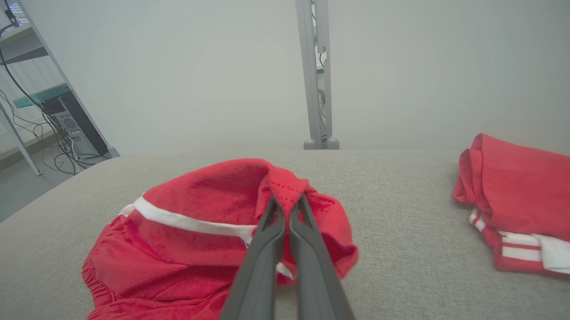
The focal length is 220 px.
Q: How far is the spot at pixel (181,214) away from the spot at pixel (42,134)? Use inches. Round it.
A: Best guess: 75 in.
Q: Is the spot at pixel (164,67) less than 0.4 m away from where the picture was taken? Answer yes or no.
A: no
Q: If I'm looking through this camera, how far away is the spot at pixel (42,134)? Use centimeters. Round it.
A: It's 131 cm away.
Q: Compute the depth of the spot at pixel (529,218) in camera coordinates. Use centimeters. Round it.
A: I'd estimate 18 cm.
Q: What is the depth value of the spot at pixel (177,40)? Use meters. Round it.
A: 0.65 m.
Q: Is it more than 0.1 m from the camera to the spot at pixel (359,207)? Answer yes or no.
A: yes
